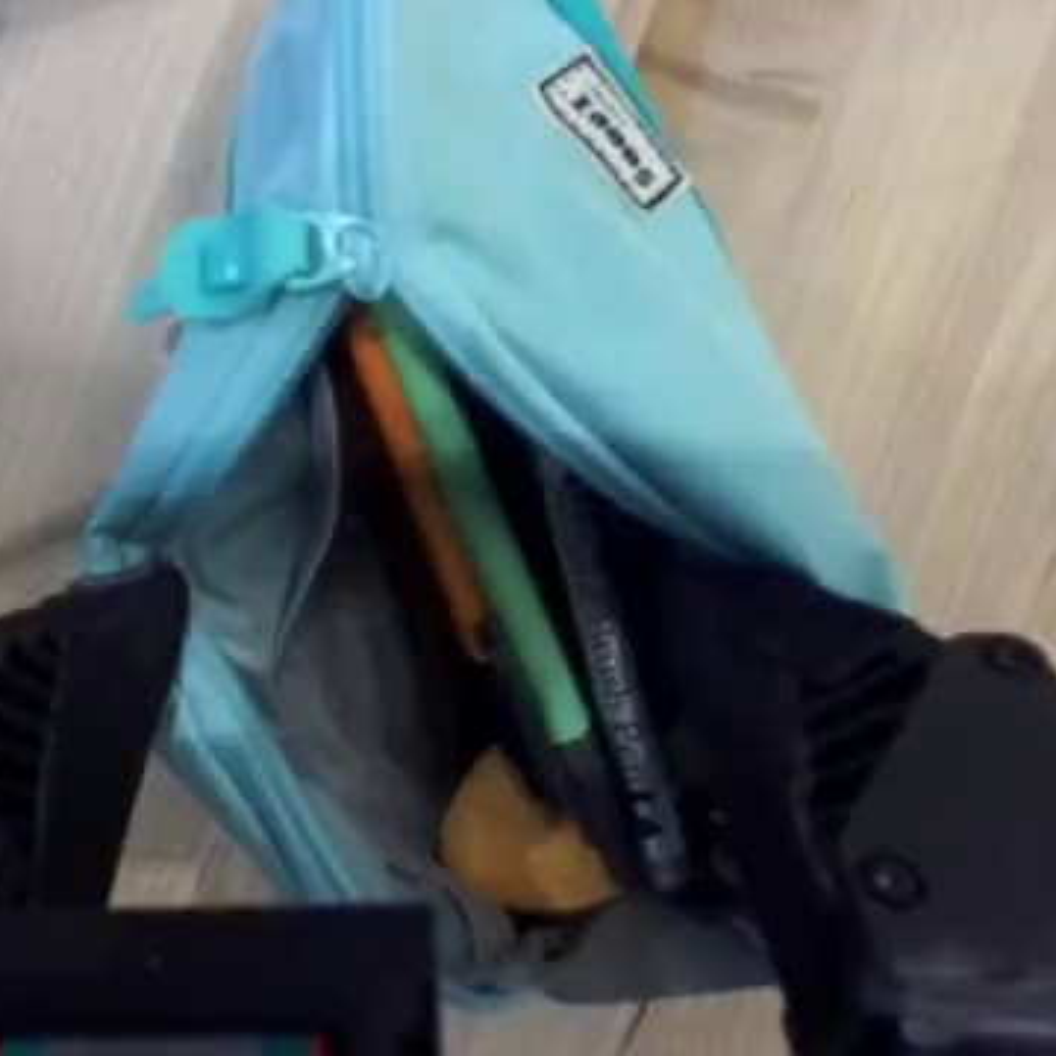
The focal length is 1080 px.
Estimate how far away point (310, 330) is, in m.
0.18
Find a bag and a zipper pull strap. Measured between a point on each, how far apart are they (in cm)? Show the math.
Bag: pixel (466, 192), depth: about 18.7 cm
Zipper pull strap: pixel (242, 257), depth: about 18.5 cm
Difference across the image: about 4.0 cm
Depth difference = 18.7 - 18.5 = 0.2 cm
Distance = sqrt(difference across the image^2 + depth difference^2) = sqrt(4.0^2 + 0.2^2) = 4.0 cm
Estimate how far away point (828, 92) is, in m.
0.25
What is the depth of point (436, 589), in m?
0.21
